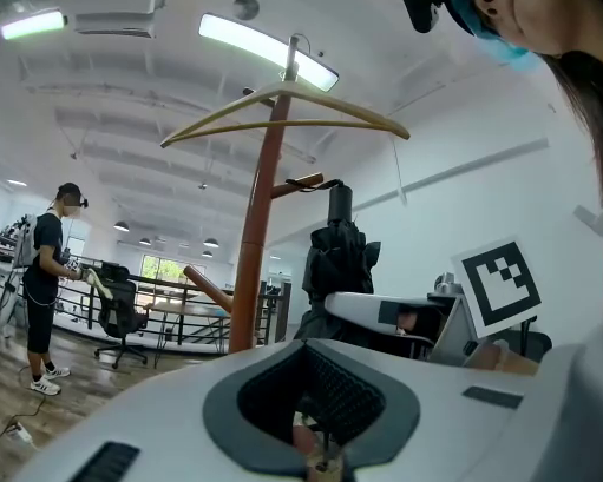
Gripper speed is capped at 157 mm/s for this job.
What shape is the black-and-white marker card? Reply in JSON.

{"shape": "square"}

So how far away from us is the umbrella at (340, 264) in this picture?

0.18 m

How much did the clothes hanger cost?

Can't tell from the photo.

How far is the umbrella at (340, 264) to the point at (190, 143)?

3.83 m

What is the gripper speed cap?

157 mm/s

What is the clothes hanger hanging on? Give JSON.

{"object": "clothes hanger", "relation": "on", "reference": "wooden coat stand"}

